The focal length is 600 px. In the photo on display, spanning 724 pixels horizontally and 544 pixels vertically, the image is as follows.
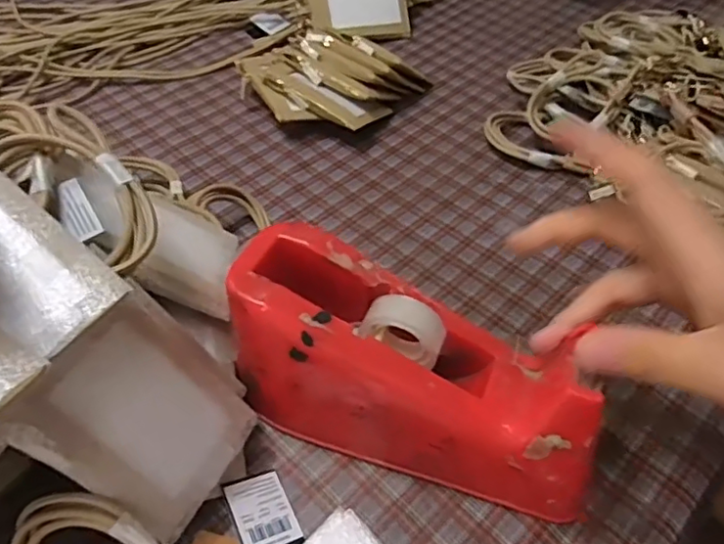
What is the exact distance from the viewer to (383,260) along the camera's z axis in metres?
0.448

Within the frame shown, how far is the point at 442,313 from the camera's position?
32.1 cm

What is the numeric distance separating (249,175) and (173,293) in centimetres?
22.0

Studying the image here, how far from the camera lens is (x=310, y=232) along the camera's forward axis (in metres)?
0.321

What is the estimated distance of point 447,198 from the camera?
19.39 inches

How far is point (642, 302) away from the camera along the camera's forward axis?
274 millimetres

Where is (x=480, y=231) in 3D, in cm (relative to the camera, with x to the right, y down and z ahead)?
(9.3, -3.2, 46.7)

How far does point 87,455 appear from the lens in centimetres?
26.2

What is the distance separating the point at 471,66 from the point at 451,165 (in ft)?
0.572

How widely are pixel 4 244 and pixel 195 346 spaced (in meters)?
0.101

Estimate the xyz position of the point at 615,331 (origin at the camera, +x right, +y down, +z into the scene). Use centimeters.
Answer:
(10.4, 2.4, 24.4)

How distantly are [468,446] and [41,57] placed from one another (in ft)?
1.897

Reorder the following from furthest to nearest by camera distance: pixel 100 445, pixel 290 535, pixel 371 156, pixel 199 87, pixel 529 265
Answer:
1. pixel 199 87
2. pixel 371 156
3. pixel 529 265
4. pixel 290 535
5. pixel 100 445

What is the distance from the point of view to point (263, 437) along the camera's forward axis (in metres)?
0.352

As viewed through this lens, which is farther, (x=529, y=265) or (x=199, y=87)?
(x=199, y=87)

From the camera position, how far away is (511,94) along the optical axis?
1.935 ft

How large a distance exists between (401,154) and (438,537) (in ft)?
1.088

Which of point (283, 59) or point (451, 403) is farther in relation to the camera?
point (283, 59)

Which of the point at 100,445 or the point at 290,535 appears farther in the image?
the point at 290,535

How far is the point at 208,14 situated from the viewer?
0.694m

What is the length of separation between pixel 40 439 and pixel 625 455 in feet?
0.995

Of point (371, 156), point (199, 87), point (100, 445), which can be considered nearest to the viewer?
point (100, 445)

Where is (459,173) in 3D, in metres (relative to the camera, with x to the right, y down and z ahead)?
(0.084, -0.085, 0.513)
